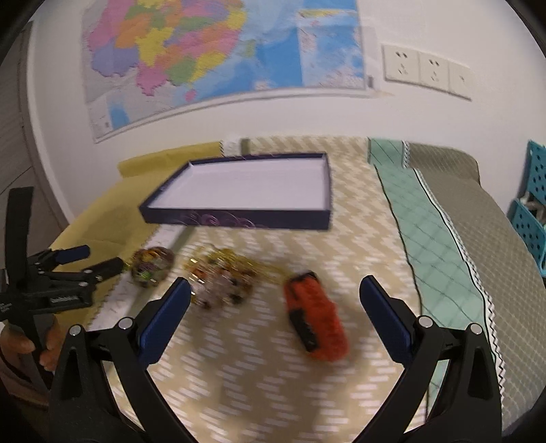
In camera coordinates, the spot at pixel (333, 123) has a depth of 41.7 cm.
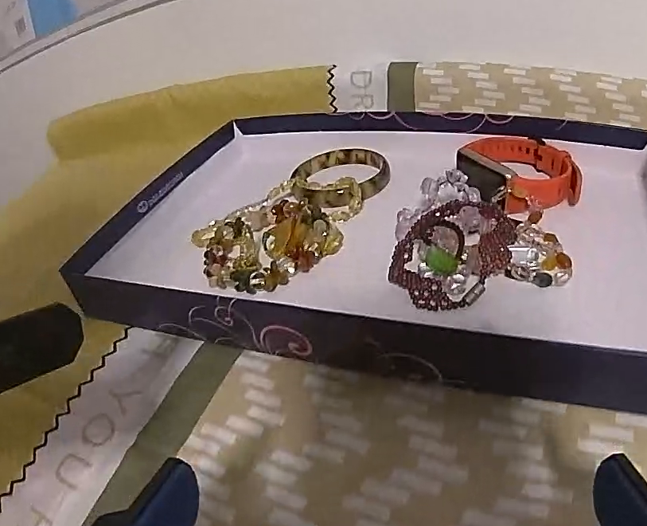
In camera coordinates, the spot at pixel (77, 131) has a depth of 55.0 cm.
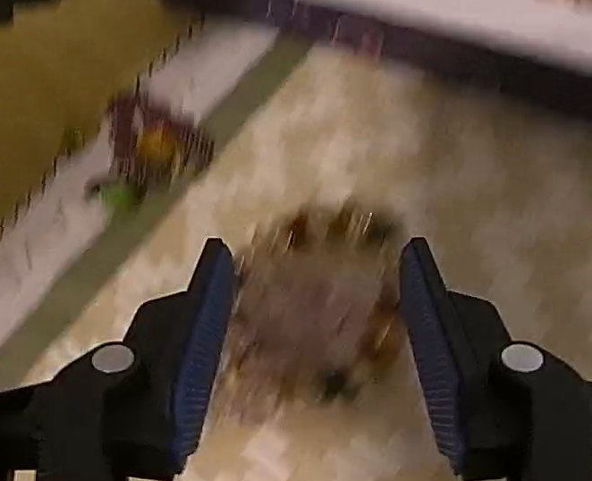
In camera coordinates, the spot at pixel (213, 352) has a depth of 9.6 cm.
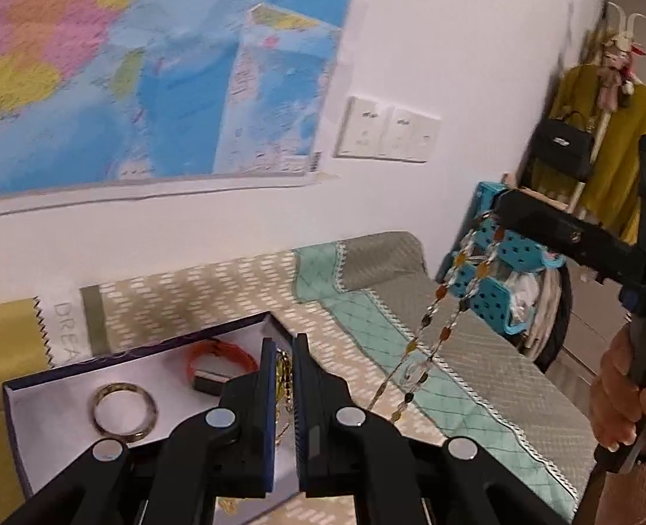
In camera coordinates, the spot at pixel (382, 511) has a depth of 5.3 cm.
